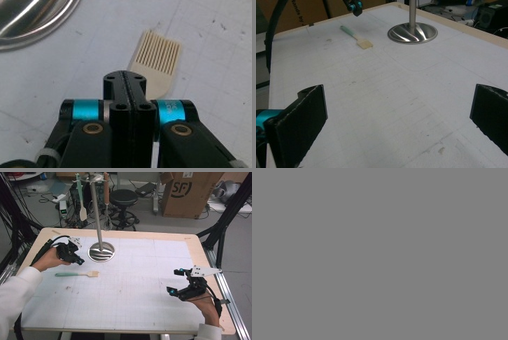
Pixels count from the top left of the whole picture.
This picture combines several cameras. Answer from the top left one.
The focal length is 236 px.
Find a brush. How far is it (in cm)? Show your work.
Position in the image: (155, 61)
Endpoints: (132, 57), (174, 75)
Span in pixels = √((174 - 132)² + (75 - 57)²) = 46 px
Actual span ≈ 3.5 cm
Distance from the camera = focal length × actual span / span in pixels = 236 × 3.5 / 46 = 18.0 cm
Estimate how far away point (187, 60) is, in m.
0.182
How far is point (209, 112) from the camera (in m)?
0.175
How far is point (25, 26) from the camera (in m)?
0.178
